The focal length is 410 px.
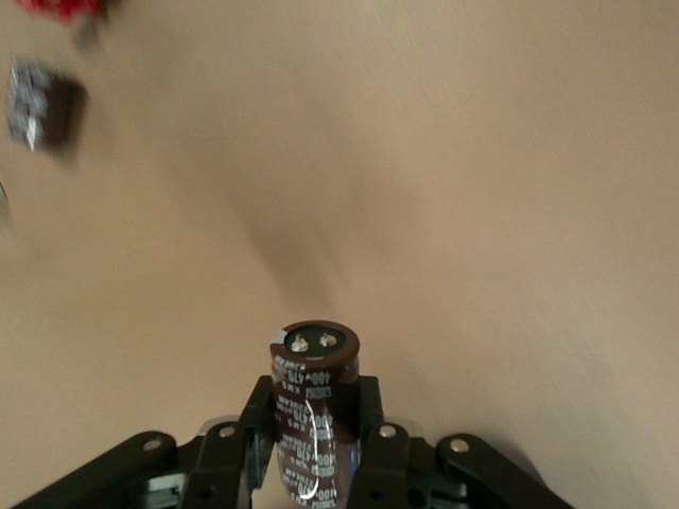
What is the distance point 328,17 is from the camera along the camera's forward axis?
212 millimetres

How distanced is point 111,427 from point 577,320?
12.86 inches

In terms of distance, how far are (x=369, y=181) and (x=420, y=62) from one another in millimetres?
65

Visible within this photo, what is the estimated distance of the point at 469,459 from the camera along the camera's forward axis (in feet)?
0.341

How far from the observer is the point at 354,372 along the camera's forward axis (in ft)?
0.438

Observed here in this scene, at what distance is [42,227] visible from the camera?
28.4cm

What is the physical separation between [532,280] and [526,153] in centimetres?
6.6

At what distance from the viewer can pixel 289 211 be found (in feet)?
0.786

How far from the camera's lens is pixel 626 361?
0.214 metres

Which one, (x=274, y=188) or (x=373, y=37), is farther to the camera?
(x=274, y=188)

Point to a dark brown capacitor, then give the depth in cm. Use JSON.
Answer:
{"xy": [313, 386], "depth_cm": 12.7}

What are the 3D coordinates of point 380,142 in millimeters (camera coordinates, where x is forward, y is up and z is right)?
(220, 62, 20)

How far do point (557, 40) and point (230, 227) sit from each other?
19.8 cm

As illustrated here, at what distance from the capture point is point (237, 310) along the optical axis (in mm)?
261

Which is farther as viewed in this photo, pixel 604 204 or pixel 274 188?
pixel 274 188

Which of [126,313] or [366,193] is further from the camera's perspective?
[126,313]

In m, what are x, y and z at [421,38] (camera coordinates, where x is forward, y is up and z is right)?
(0.205, 0.110, 0.039)

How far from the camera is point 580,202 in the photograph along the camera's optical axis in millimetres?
203
